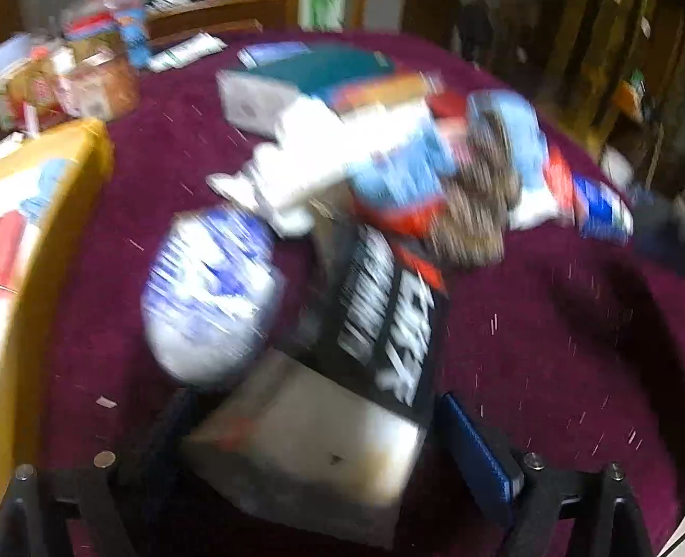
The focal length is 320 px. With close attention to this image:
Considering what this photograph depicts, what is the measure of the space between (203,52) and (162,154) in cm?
36.6

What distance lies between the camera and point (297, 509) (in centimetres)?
6.9

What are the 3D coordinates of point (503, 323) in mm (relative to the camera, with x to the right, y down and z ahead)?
(83, 22, 149)

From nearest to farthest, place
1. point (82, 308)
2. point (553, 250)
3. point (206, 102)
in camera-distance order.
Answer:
point (82, 308) → point (553, 250) → point (206, 102)

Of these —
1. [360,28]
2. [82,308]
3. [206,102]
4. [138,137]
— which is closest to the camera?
[82,308]

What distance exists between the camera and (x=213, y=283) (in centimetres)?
11.4

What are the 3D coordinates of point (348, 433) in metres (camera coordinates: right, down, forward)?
(0.002, 0.041, 0.079)

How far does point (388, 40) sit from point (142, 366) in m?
0.734

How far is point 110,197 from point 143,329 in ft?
0.415

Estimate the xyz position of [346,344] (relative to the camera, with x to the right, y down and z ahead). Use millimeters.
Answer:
(1, 19, 91)

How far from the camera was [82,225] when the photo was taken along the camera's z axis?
0.154m

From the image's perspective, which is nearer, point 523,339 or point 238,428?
point 238,428

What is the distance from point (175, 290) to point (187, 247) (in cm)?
2.0

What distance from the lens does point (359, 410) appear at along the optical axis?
8.3 centimetres

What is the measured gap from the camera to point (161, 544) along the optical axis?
0.072 metres

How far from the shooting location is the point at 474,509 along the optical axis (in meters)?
0.094

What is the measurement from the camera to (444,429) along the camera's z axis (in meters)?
0.102

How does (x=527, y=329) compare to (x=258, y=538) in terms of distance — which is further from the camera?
(x=527, y=329)

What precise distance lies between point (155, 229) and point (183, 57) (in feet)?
1.489

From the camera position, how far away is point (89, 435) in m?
0.092

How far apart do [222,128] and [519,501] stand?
0.981 feet

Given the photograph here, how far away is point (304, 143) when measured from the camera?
6.29 inches

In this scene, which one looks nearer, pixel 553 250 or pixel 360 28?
pixel 553 250
